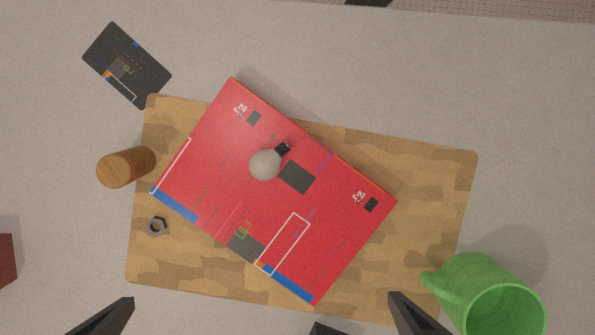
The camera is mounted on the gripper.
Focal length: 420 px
**Question:** Is the mug at x=493, y=305 nearer the camera than the cylinder at x=125, y=167, or is it the reverse?
**Answer:** the cylinder

**Question:** I'm checking: the bulb at x=268, y=161 further than 300 mm from the camera?
**Answer:** yes

**Question:** Find the depth of the card at x=125, y=65. Answer in mm.
**Answer:** about 459 mm

**Question:** How far does the nut at x=152, y=229 lie from the point of view of this shot? Answer in mm.
**Answer:** about 483 mm

**Question:** From this vantage point, how far off is the book at x=281, y=211? Answer in mm.
**Answer:** about 452 mm

**Question:** What is the depth value of pixel x=53, y=160? Answer in mm.
**Answer:** about 476 mm

**Question:** Quick one: depth of pixel x=495, y=164? Answer in mm.
**Answer:** about 482 mm

